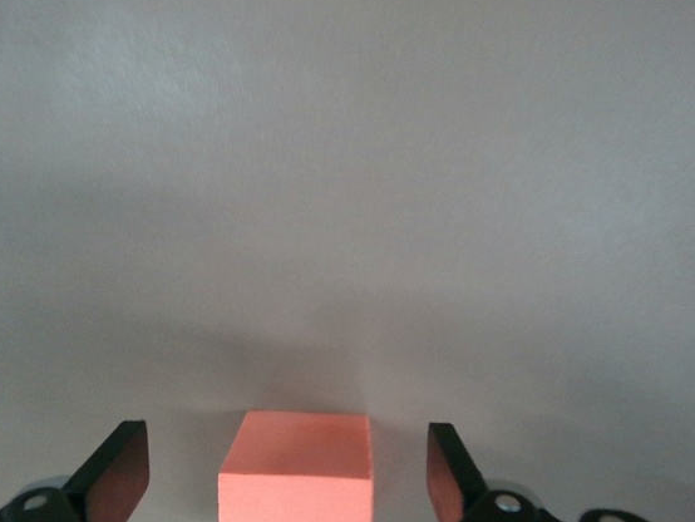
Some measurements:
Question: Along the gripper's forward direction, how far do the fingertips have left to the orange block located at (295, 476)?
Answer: 26 millimetres

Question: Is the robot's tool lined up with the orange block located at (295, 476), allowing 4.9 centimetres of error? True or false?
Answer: true

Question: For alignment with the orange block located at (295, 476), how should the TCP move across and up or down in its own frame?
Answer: right 1 millimetre; down 23 millimetres

